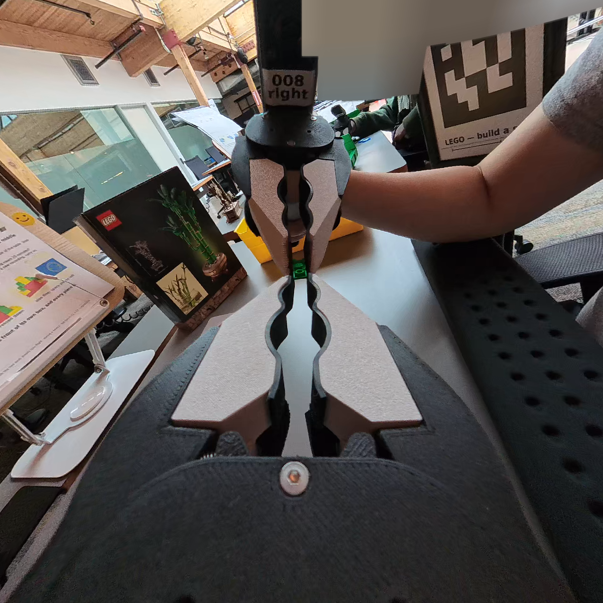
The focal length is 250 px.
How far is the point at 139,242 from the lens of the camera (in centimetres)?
44.1

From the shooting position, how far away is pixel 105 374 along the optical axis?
512 mm

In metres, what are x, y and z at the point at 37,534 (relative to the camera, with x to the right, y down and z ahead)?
(-0.314, 0.276, 0.306)

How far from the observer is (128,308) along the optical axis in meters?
2.93

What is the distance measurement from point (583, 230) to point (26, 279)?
197.7 cm

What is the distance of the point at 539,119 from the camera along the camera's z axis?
0.26 metres

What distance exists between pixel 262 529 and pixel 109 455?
0.130 feet

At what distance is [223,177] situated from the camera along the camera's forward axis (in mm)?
4483

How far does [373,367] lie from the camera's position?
79 mm

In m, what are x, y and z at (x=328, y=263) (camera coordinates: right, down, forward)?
(0.054, -0.077, 0.516)

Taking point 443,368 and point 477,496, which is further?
point 443,368

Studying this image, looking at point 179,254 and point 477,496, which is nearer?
point 477,496

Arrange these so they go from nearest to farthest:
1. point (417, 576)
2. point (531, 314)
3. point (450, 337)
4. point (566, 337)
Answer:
point (417, 576), point (566, 337), point (531, 314), point (450, 337)

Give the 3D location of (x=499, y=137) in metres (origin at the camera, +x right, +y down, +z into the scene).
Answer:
(0.375, -0.311, 0.481)

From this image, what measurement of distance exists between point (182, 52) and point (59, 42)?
1924 millimetres

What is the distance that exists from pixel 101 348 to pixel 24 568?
2.59 m

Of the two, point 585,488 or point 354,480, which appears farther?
point 585,488

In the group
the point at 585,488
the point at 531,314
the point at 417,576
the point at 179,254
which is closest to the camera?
the point at 417,576

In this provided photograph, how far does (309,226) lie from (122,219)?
407 mm

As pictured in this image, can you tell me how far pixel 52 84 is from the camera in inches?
157.07

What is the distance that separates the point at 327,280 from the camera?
1.551 ft

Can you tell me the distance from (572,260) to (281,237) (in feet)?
1.70

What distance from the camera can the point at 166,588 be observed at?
38mm
